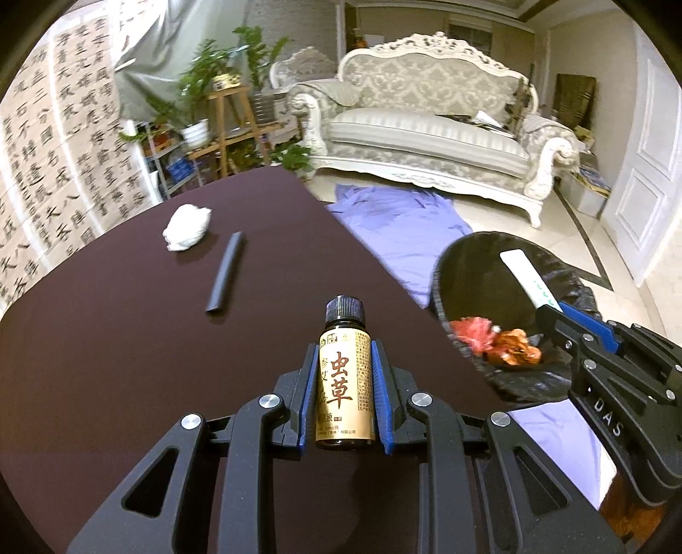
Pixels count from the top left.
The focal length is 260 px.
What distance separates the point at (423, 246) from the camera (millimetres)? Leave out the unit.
1171
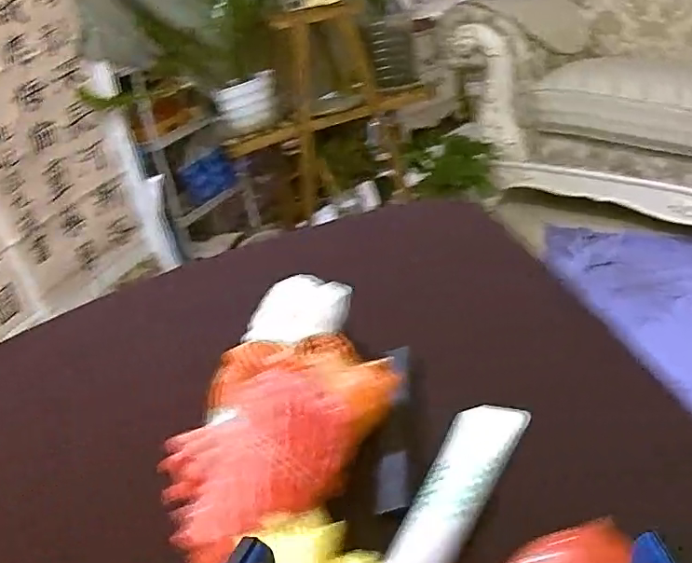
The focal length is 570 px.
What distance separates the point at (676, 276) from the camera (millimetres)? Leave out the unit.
1299
